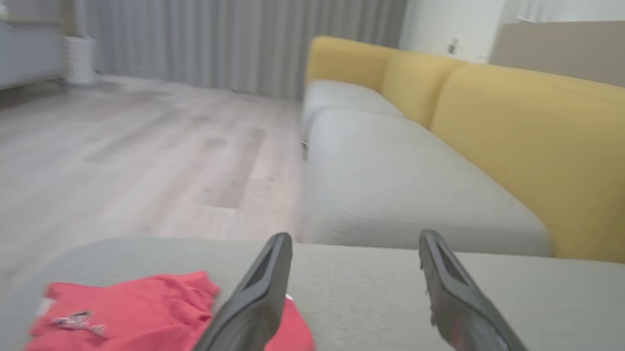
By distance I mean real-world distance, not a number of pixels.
Measured point to point, pixel (229, 275) and pixel (613, 222) are 79 cm apart.
In camera coordinates, pixel (332, 125) has a depth of 133 cm.
Along the camera's viewing axis, pixel (181, 226) is 118 cm out.
Relative to the camera, pixel (222, 42) sits at a depth of 361 cm.
